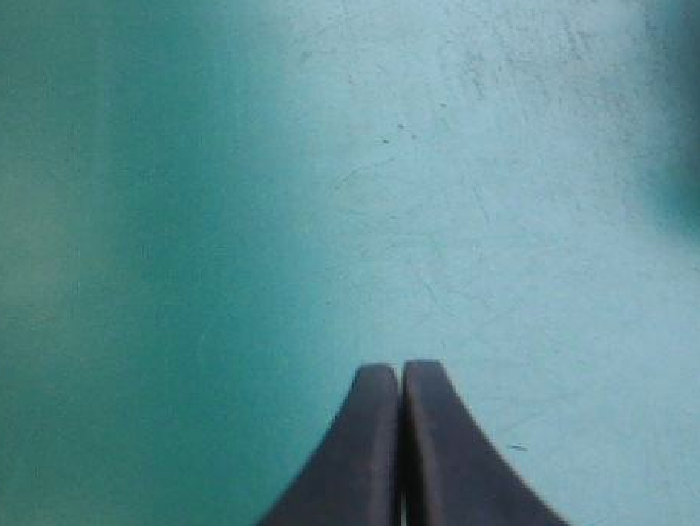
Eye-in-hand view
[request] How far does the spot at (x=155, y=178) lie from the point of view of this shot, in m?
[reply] roughly 0.425 metres
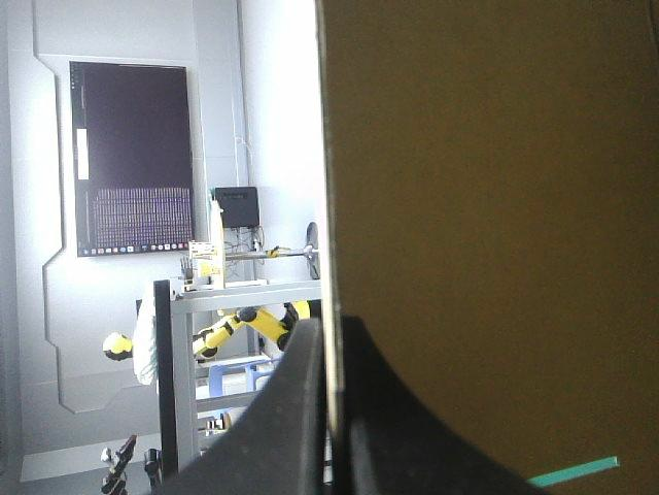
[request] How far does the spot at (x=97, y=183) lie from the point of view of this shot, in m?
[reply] roughly 4.537 metres
